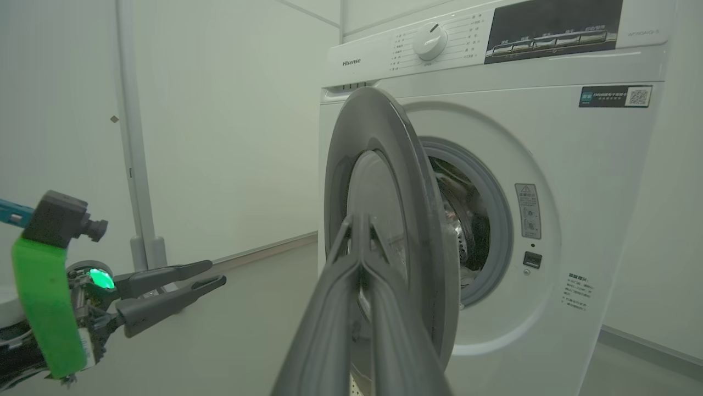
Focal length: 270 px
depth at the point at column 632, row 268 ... 0.79 metres.
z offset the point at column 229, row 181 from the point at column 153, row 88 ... 0.27 metres.
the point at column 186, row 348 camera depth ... 0.93 metres.
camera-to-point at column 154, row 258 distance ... 1.09 metres.
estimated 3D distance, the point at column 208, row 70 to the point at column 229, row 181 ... 0.47 metres.
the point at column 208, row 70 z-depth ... 1.11 metres.
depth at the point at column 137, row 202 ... 1.04 metres.
